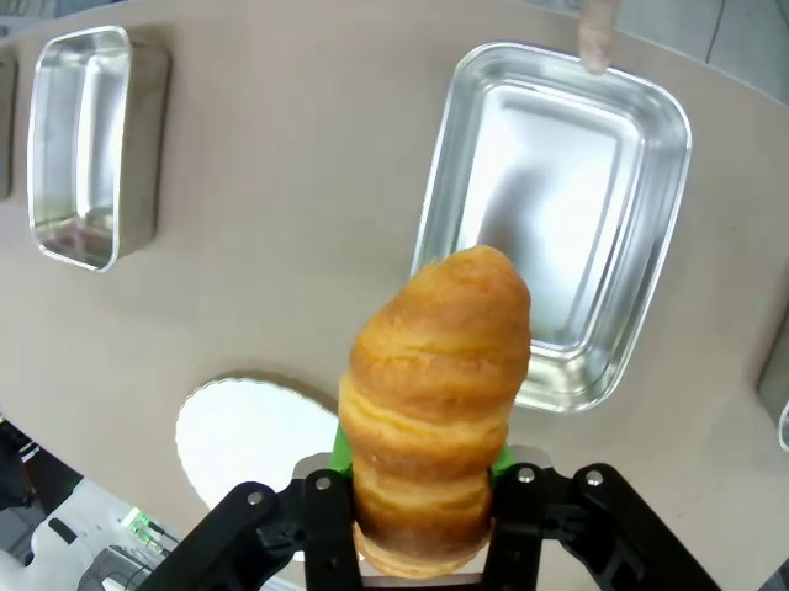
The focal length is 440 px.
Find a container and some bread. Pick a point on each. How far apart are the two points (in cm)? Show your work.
Container: at (560, 169), depth ≈ 24.6 cm
Bread: at (439, 362), depth ≈ 9.7 cm
Gap across the image ≈ 12.9 cm
Depth gap = 24.6 - 9.7 = 14.9 cm
Straight-line distance = √(gap across the image² + depth gap²) = √(12.9² + 14.9²) = 19.7 cm
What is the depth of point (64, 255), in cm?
29.9
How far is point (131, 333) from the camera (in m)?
0.374
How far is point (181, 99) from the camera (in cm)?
28.5
